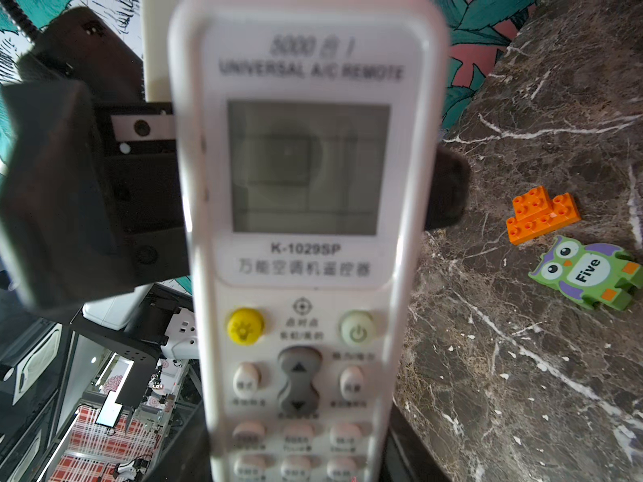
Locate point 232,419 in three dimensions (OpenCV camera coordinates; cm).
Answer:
(-2.2, 4.1, 6.3)

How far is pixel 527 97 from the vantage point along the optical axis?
17.38 inches

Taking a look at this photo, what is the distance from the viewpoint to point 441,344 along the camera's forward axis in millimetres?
387

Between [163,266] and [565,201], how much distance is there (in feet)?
1.299

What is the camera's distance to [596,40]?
389mm

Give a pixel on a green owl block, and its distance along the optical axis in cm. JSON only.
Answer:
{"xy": [587, 273], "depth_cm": 27.2}

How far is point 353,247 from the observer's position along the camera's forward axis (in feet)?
0.179

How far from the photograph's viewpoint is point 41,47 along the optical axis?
0.412 feet

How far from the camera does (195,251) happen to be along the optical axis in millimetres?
51

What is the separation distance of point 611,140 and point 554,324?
19.4 centimetres

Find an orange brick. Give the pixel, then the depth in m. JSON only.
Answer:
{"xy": [541, 217], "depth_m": 0.333}

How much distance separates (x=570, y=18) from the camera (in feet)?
1.442

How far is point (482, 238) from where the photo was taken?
0.403 meters

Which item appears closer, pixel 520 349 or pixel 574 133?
pixel 520 349

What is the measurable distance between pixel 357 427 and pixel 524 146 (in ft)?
1.530

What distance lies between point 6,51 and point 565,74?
2.938ft

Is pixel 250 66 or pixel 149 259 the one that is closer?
pixel 250 66

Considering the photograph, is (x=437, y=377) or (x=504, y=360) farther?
(x=437, y=377)

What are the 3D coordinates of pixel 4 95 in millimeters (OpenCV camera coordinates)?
(-76, -33, 58)
